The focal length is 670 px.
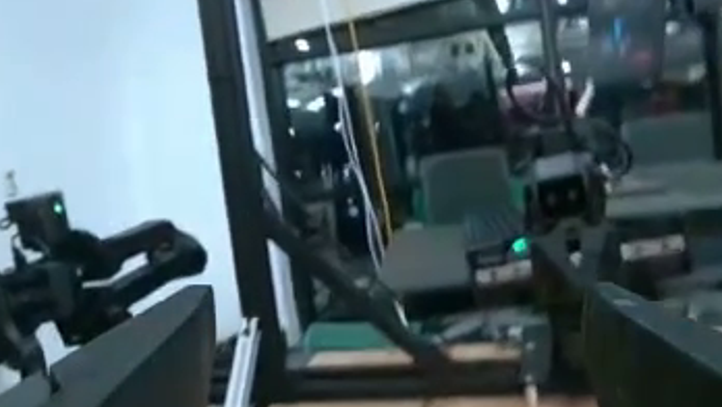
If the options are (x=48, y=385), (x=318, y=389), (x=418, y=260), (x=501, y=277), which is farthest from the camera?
(x=418, y=260)

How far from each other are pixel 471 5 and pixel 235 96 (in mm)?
2782

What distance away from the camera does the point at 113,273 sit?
2.958ft

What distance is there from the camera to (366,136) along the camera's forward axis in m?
3.435

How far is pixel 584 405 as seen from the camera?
2.272 feet

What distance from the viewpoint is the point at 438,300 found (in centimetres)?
107.3

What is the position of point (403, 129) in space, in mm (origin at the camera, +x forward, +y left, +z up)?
(3436, -214, 377)

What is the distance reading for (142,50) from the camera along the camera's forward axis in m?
1.999

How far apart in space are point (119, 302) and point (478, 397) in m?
0.482

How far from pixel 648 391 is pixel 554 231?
50.9cm

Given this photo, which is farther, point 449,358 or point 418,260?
point 418,260

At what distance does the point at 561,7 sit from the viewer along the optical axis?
10.052 ft

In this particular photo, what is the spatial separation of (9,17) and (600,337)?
70.86 inches

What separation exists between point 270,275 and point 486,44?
277.9 cm

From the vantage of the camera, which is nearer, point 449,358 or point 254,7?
point 449,358

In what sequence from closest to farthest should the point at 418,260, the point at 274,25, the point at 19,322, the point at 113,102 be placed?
the point at 19,322, the point at 418,260, the point at 113,102, the point at 274,25

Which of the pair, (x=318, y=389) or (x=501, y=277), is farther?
(x=318, y=389)

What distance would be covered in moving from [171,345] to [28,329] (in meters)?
0.740

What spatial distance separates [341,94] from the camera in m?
3.426

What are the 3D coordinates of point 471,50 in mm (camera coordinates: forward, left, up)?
(3354, -550, 760)

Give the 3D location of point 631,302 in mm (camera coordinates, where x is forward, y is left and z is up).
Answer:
(98, -39, -14)

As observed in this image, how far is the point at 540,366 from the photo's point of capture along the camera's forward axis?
75.9cm

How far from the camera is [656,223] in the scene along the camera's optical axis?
1.013 meters
